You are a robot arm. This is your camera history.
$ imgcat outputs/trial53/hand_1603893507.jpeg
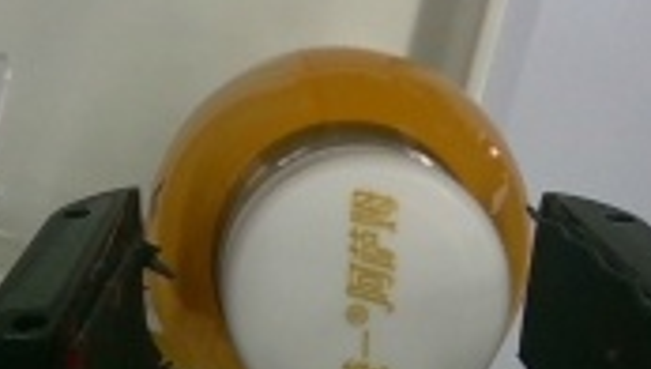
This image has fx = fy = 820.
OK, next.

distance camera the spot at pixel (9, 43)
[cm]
24.5

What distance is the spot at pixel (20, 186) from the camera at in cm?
24.7

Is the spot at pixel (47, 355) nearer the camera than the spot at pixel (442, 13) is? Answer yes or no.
Yes.

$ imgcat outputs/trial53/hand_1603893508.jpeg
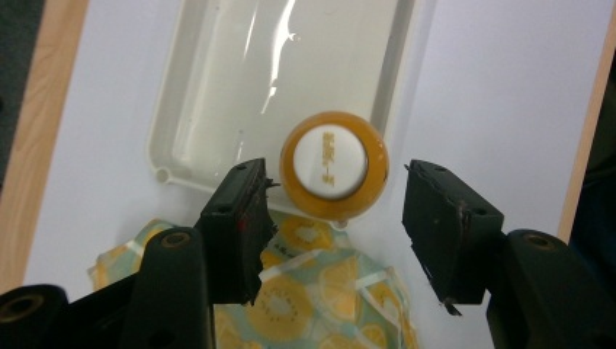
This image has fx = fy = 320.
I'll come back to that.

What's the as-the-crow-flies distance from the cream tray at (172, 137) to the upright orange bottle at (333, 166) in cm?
23.4

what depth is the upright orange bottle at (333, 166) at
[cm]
12.9

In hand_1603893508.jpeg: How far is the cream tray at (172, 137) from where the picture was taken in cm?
31.0

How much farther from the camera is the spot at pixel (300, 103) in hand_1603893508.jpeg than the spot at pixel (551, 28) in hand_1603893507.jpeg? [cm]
5.1

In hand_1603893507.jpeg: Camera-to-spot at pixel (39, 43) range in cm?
24.5

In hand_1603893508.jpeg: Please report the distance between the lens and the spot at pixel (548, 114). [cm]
27.0

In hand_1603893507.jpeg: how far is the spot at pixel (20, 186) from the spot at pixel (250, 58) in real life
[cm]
8.1

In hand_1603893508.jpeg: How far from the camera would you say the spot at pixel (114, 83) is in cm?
33.3

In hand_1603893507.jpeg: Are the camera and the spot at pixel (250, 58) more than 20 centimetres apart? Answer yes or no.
Yes.

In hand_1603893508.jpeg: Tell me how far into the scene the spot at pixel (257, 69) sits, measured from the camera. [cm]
30.9

